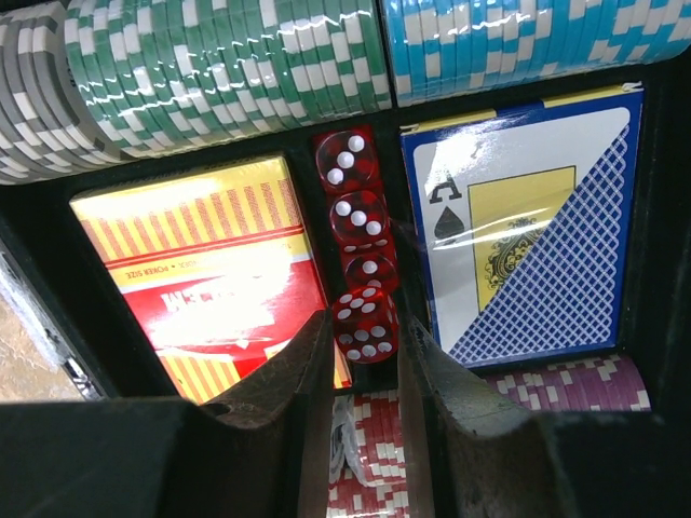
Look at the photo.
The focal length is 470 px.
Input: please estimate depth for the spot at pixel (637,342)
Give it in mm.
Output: 158 millimetres
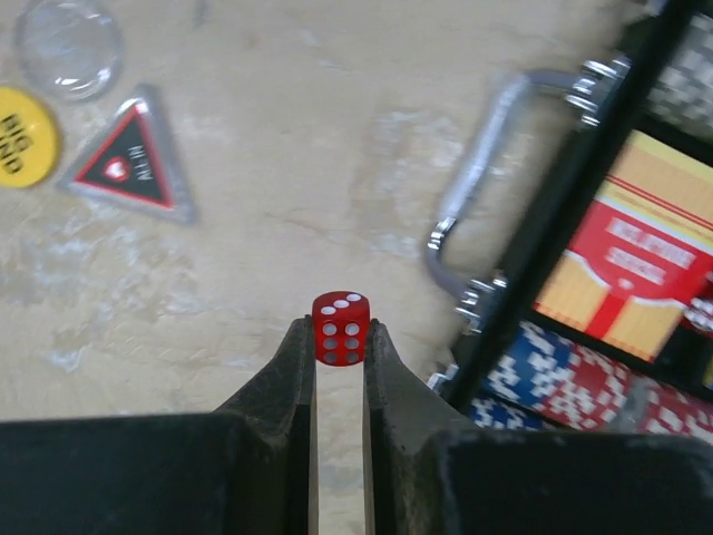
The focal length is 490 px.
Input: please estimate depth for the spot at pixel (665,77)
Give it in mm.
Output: 191 millimetres
